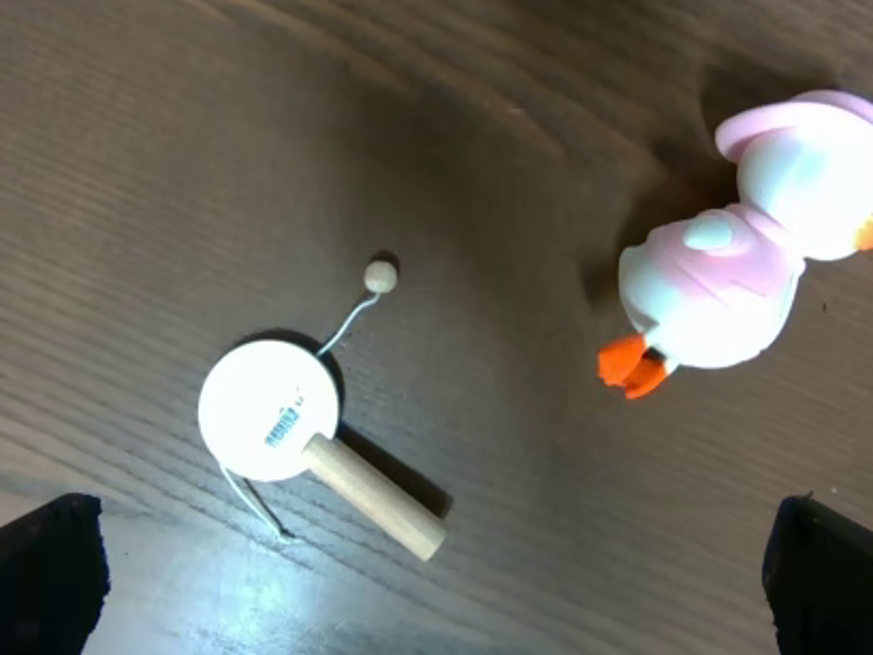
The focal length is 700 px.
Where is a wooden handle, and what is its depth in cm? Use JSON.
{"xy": [346, 472], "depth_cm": 24.6}
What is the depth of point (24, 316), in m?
0.254
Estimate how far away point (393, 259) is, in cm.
26.2
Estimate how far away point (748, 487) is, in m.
0.268
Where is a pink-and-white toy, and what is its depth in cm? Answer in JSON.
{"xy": [831, 171], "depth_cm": 21.7}
